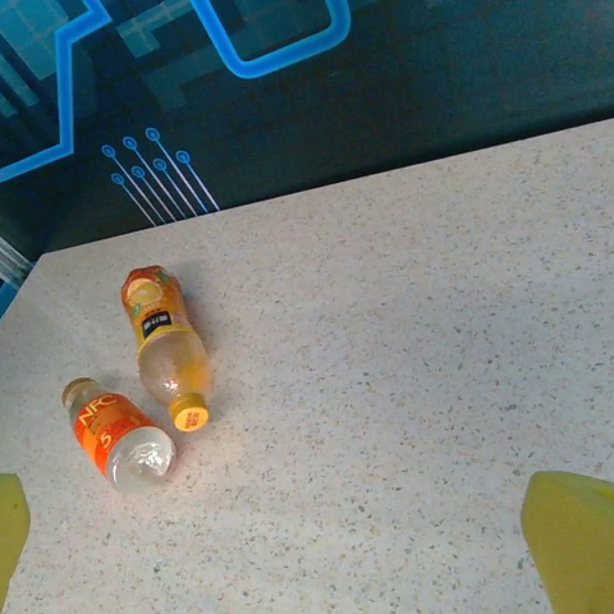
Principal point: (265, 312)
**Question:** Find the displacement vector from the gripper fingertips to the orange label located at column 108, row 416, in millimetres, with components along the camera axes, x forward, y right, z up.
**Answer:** (328, -134, -53)

